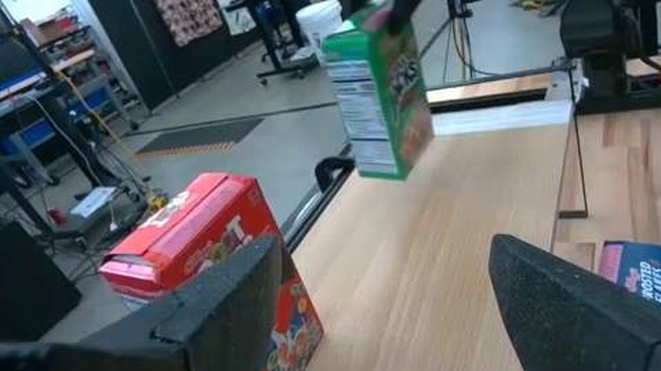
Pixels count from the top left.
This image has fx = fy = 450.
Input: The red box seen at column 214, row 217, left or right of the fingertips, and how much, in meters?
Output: Best guess: 0.071 m left.
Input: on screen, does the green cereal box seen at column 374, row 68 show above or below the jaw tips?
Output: In the picture, the green cereal box seen at column 374, row 68 is above the jaw tips.
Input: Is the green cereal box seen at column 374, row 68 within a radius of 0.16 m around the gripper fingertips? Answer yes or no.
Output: No.
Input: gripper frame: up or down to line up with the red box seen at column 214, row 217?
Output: Shift down.
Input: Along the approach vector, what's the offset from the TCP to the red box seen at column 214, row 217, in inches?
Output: 3.6 in in the pointing direction.
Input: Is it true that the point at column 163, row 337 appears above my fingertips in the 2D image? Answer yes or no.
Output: No.
